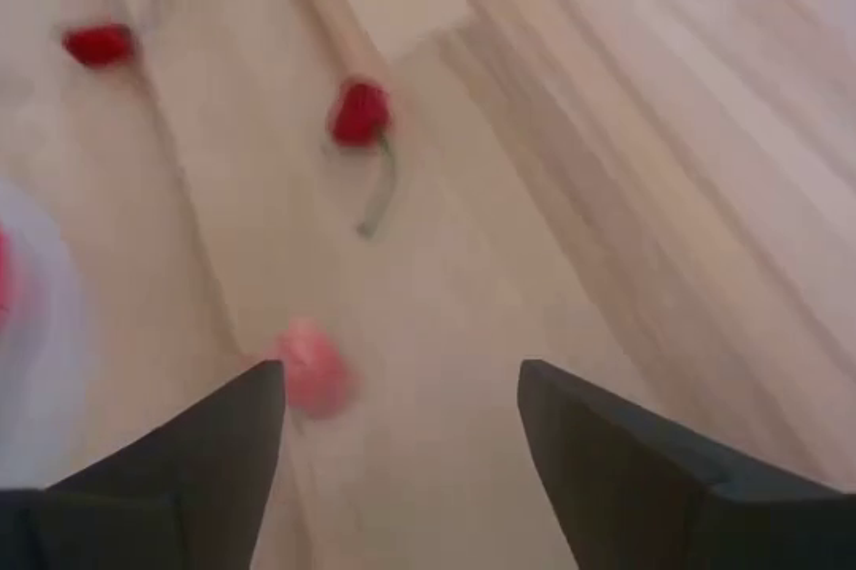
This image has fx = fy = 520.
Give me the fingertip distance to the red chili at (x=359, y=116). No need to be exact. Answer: 11 cm
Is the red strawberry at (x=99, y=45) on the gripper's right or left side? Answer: left
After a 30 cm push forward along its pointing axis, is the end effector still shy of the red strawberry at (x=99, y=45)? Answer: no
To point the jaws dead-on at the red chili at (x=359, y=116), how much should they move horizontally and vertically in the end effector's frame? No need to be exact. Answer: 1 cm to the left, 5 cm up
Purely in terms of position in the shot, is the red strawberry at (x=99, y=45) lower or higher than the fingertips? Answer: higher
